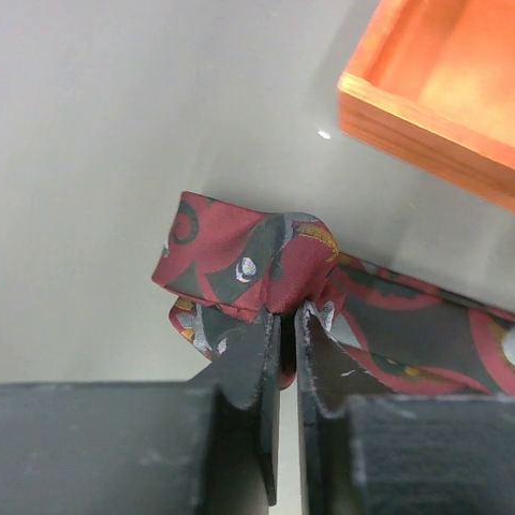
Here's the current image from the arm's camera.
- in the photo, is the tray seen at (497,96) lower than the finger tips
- No
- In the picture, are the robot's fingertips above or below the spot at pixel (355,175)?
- Below
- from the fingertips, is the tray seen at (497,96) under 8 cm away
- No
